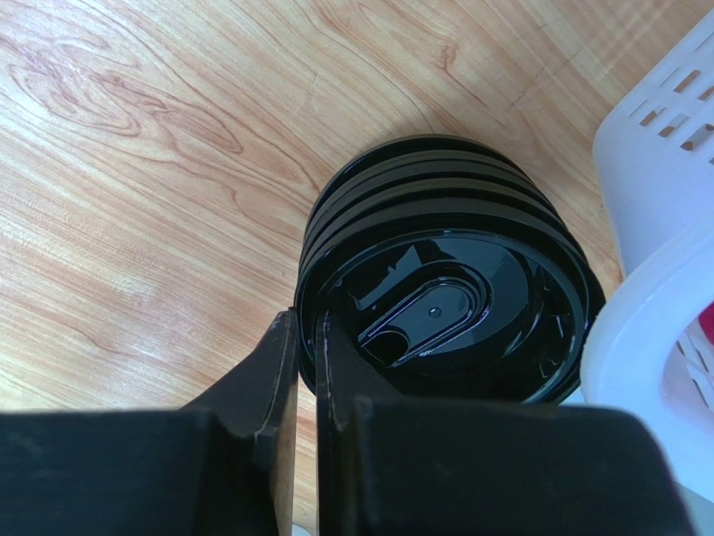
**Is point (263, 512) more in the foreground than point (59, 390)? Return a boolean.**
true

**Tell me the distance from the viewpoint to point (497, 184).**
14.1 cm

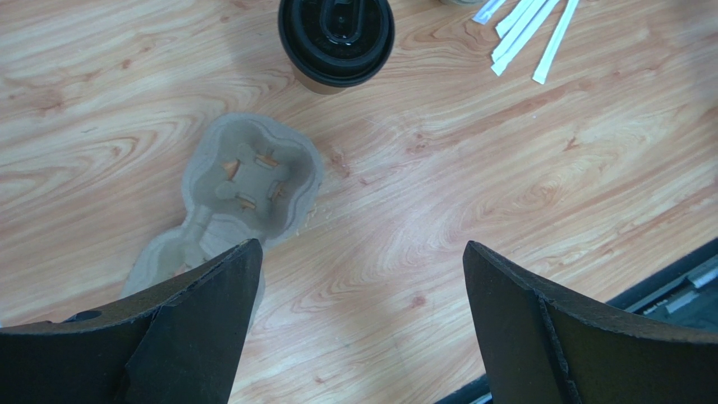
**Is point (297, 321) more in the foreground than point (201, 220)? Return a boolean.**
false

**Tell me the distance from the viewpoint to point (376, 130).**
37.9 cm

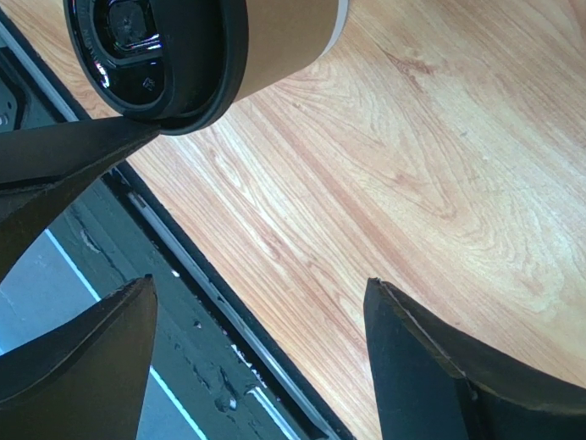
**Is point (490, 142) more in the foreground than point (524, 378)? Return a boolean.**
false

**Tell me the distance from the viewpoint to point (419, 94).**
25.0 cm

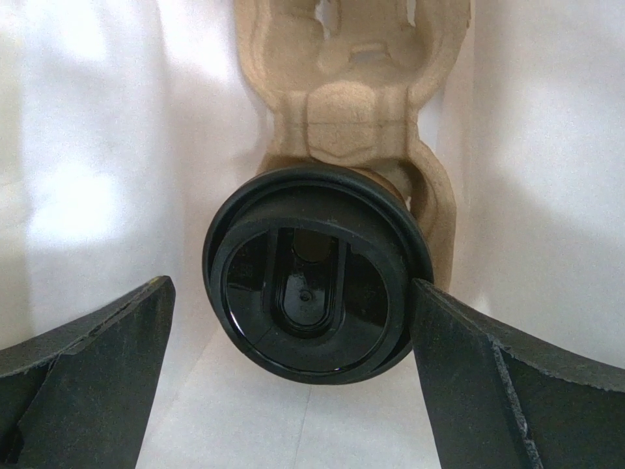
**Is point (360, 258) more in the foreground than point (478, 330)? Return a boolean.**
false

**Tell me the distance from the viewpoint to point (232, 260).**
15.3 cm

